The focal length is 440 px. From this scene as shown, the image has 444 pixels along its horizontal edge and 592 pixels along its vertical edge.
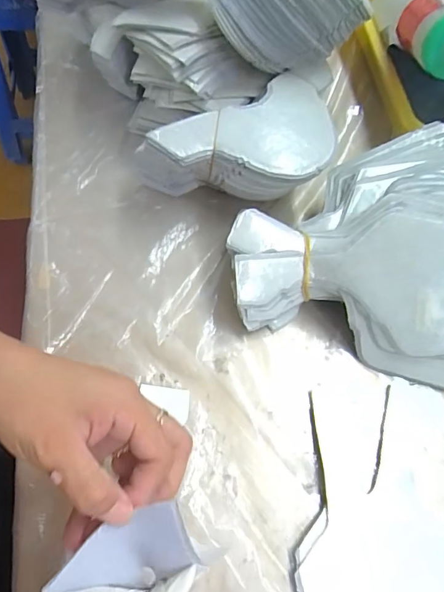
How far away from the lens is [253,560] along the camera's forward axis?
28.6cm

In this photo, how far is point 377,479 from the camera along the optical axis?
0.31m

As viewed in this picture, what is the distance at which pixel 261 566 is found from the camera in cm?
28.5

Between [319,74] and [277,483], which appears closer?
[277,483]

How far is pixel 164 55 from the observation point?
37.2cm

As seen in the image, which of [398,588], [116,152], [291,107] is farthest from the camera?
[116,152]

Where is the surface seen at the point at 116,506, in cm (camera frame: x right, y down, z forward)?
(-5.1, 10.1, 20.1)

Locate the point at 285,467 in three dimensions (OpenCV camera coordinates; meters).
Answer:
(0.046, 0.125, 0.316)

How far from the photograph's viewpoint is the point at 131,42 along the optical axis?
38.8cm

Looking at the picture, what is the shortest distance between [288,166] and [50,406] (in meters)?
0.25

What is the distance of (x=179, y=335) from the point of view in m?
0.35

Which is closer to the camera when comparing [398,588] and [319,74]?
[398,588]

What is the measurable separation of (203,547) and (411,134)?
0.36 metres

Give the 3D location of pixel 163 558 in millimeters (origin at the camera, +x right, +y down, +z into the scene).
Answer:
(-29, 130, 207)

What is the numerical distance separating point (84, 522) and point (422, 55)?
0.44 meters

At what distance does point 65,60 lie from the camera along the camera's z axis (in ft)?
1.60

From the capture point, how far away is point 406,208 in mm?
321

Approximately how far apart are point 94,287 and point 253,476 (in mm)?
199

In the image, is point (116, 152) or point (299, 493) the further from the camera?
point (116, 152)

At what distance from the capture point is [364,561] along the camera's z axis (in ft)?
0.93

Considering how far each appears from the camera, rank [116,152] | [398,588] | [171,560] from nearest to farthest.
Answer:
1. [171,560]
2. [398,588]
3. [116,152]

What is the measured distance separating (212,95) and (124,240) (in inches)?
5.60

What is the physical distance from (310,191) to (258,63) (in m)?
0.12
